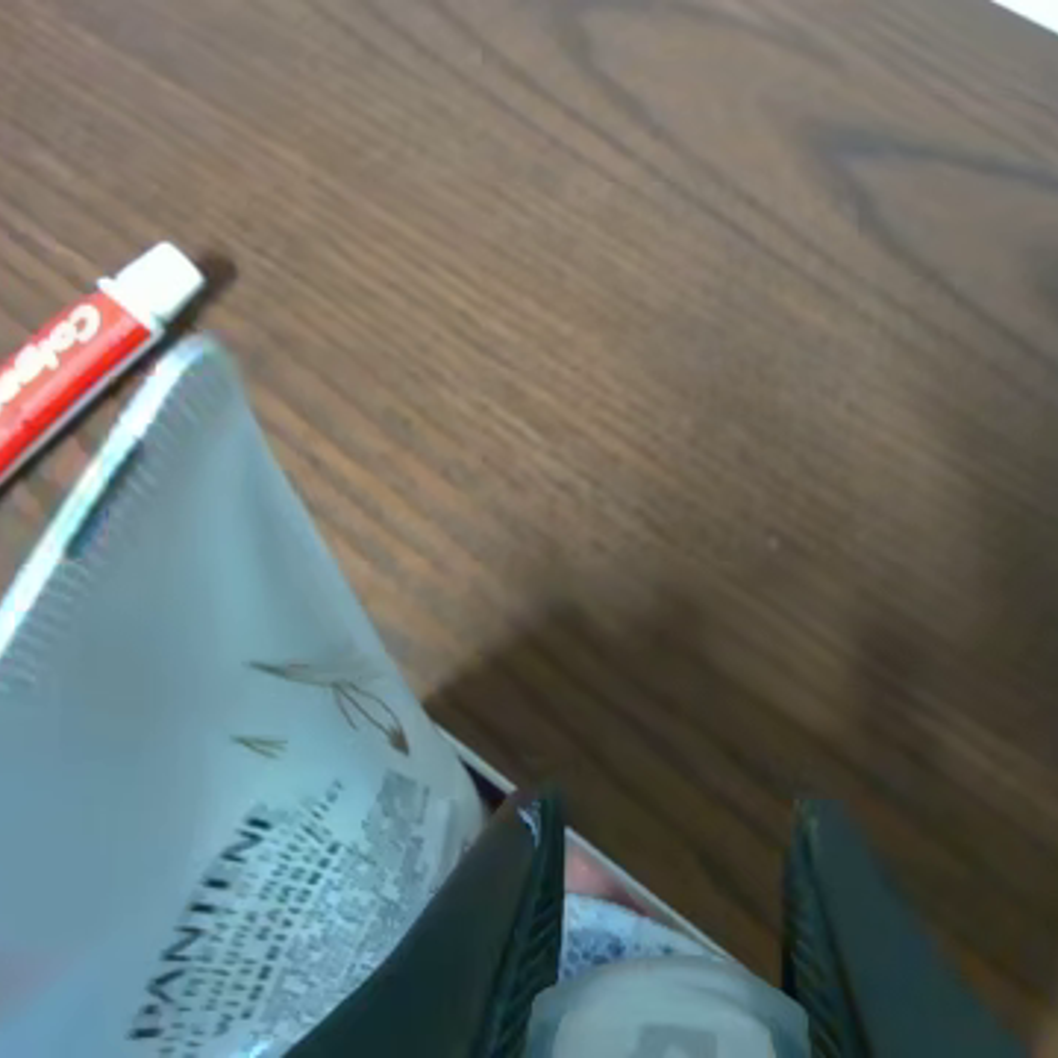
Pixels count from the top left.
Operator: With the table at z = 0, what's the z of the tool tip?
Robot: 16.9cm
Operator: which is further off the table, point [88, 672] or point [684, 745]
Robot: point [88, 672]
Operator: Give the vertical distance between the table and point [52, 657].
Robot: 20.7cm
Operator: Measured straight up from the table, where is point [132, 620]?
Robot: 20.3cm
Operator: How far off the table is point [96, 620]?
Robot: 20.6cm
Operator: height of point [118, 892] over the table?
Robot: 18.9cm
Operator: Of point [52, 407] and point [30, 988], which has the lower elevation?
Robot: point [52, 407]
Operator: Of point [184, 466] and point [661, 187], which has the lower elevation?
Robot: point [661, 187]
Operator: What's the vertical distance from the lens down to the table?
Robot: 27.0cm
